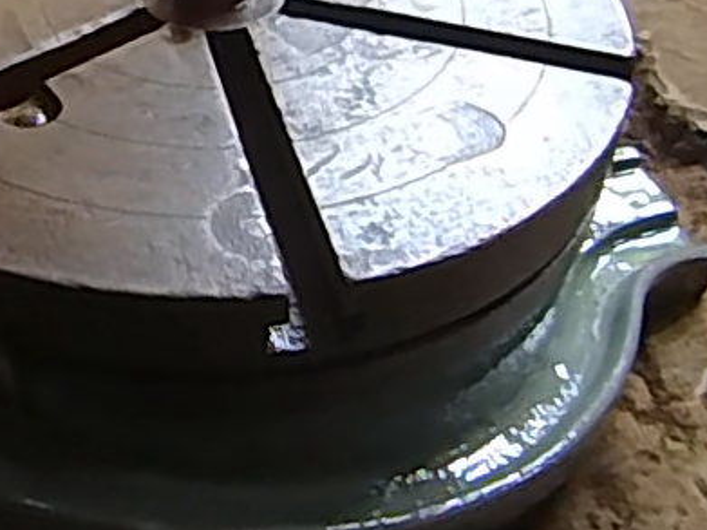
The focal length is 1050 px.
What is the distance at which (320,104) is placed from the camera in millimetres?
270

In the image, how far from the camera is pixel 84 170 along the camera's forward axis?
244mm

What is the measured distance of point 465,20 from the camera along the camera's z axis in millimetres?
308

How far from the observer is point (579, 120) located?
0.904 feet

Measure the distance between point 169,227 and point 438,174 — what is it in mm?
66

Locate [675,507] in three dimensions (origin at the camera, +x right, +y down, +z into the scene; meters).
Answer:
(0.098, 0.073, 0.335)

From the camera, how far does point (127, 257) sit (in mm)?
226

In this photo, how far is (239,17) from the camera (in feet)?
0.981

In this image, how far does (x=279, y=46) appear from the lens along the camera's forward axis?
0.289 m

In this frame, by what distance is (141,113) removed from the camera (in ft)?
0.855

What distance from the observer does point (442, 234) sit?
9.43 inches

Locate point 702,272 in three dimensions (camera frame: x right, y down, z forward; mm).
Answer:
(127, 2, 394)

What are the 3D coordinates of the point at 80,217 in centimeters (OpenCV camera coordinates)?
(-6.2, -1.1, 23.4)

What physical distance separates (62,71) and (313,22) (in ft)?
0.241
